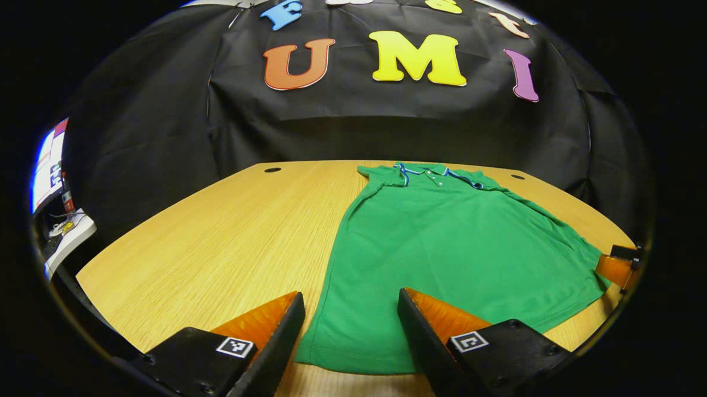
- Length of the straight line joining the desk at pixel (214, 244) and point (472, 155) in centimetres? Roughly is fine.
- approx. 80 centimeters
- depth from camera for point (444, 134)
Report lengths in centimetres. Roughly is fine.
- approx. 59 centimeters
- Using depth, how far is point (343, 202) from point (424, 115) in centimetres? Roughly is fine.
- approx. 50 centimeters
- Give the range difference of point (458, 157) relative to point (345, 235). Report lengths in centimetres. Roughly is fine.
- approx. 38 centimeters
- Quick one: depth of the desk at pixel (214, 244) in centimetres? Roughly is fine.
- approx. 21 centimeters
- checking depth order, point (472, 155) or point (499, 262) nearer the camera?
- point (499, 262)
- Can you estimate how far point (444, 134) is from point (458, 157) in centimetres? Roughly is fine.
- approx. 11 centimeters
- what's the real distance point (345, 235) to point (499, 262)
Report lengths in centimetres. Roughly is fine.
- approx. 20 centimeters
